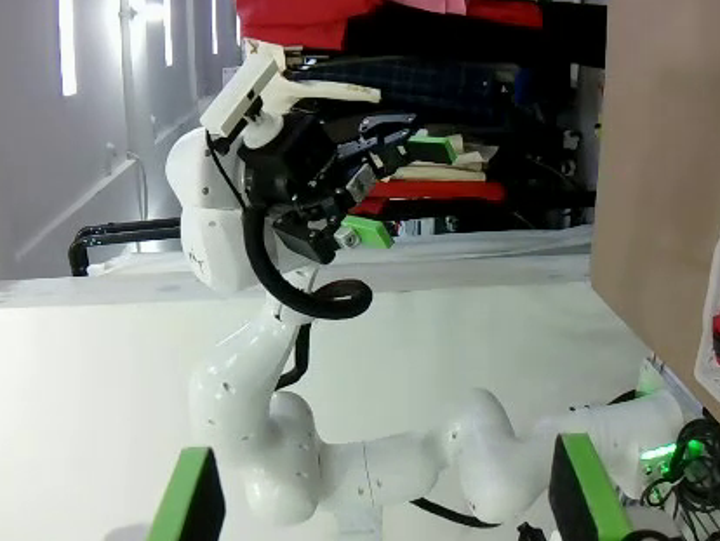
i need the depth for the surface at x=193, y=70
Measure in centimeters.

Depth: 528.7cm.

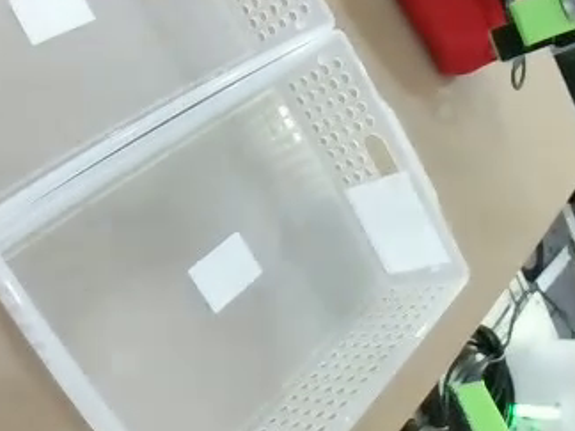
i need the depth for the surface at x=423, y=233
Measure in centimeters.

Depth: 48.4cm.

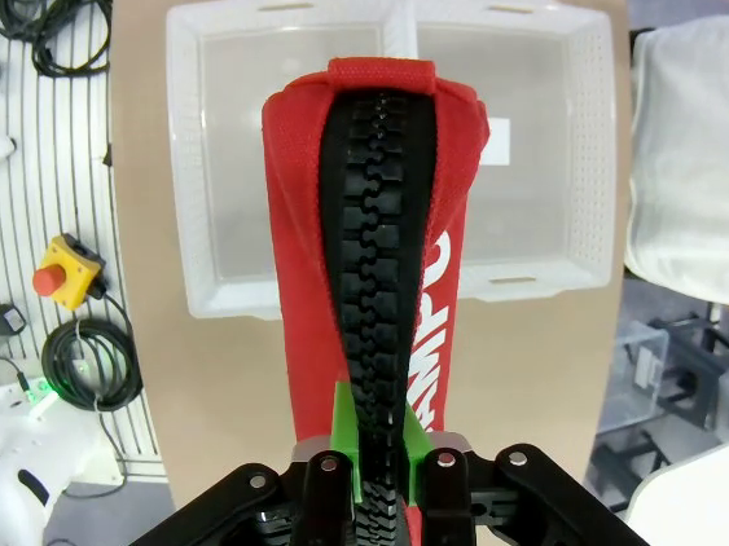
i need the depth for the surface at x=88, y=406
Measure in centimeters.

Depth: 60.6cm.

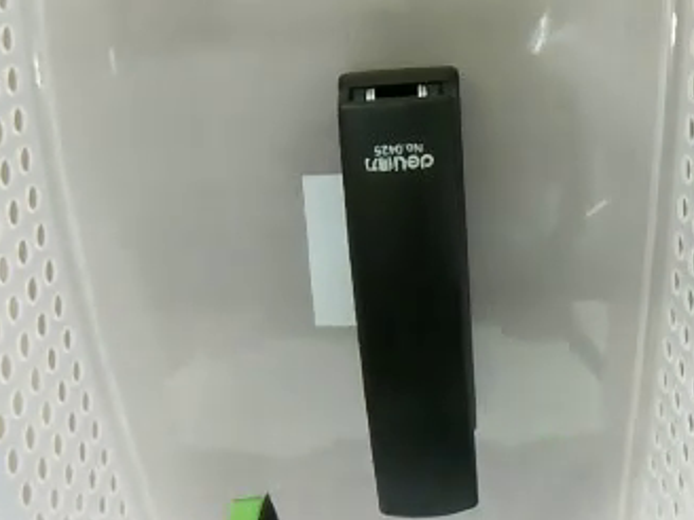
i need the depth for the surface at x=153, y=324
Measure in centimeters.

Depth: 24.6cm.

